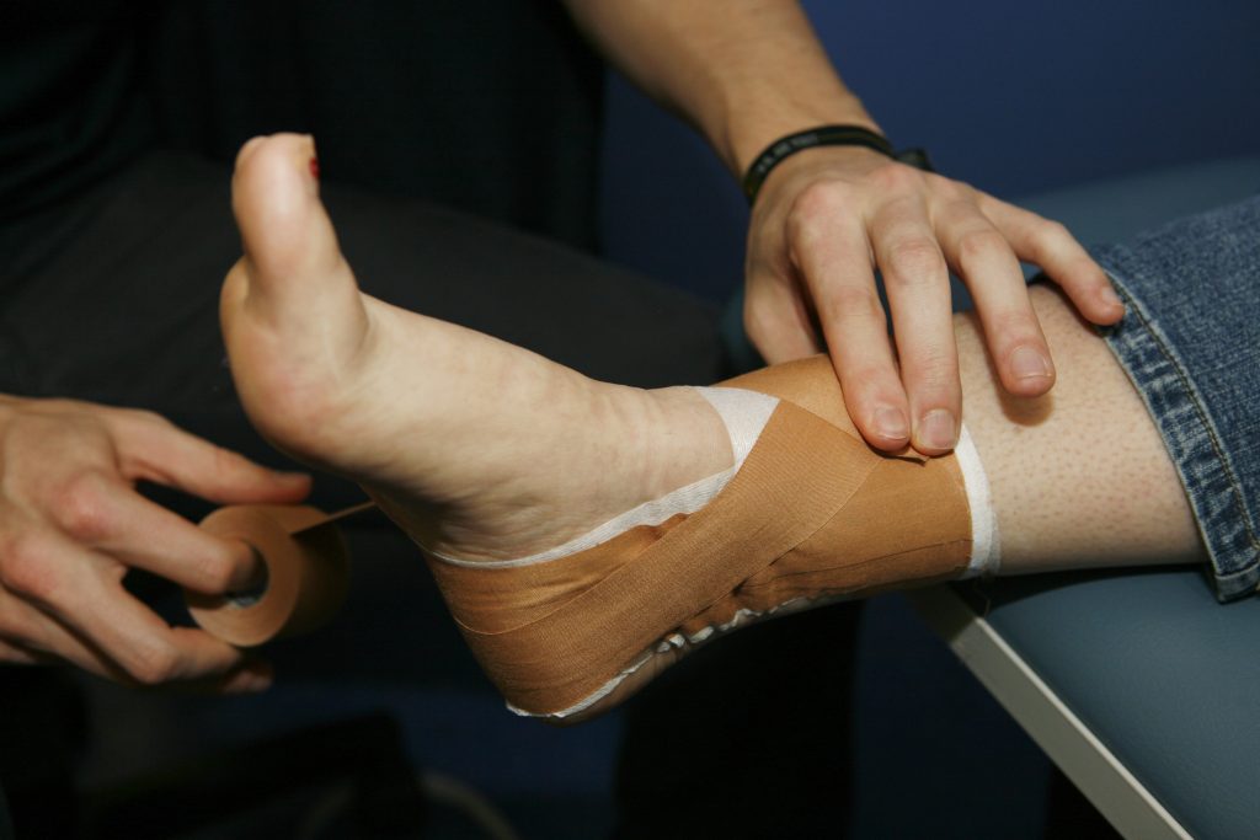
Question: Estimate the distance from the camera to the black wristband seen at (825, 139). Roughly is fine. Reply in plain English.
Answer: The camera is 0.62 meters from the black wristband seen at (825, 139).

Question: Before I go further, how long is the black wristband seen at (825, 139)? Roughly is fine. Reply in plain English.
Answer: around 0.07 meters

